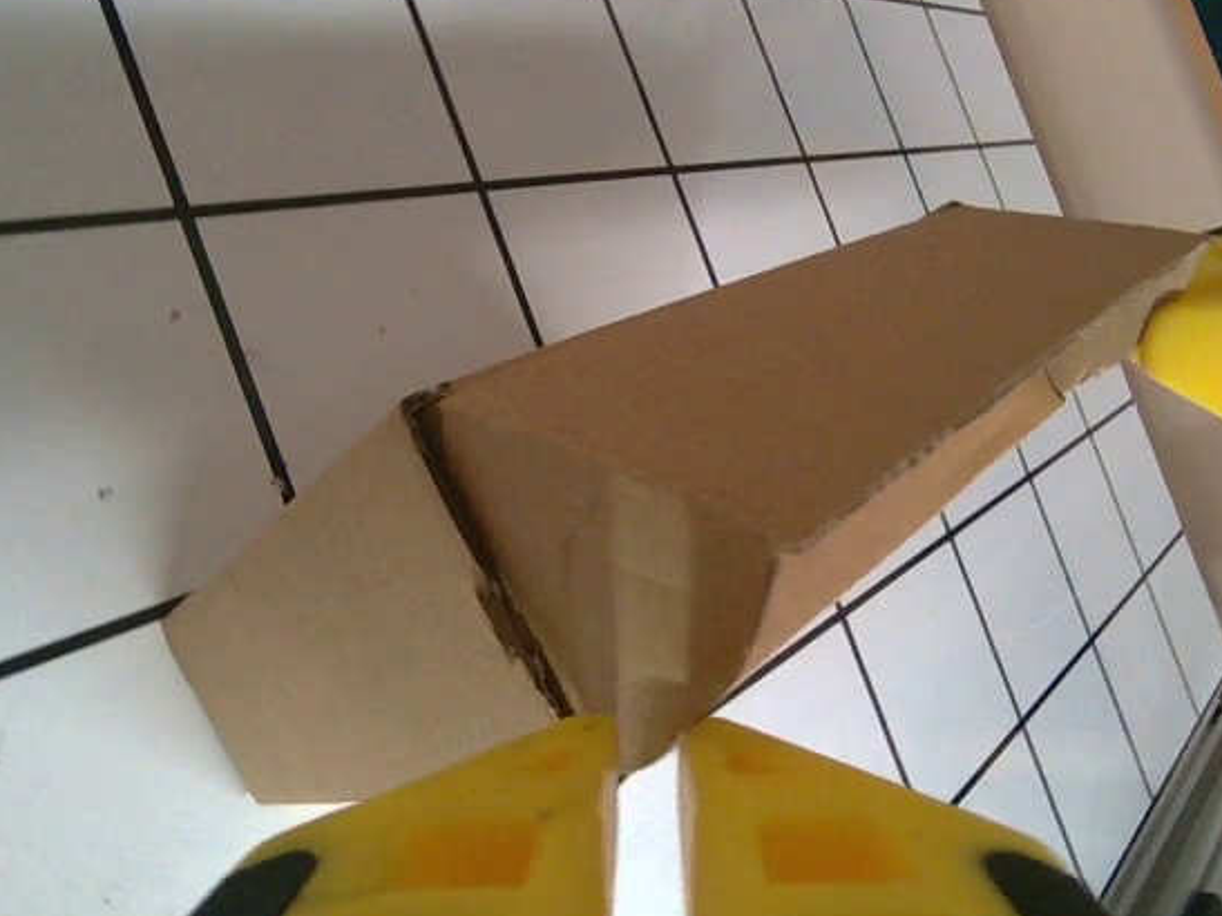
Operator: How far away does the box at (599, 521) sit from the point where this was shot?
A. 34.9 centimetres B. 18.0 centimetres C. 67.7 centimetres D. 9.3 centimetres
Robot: D
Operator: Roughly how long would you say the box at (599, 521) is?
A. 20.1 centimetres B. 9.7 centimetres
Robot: A
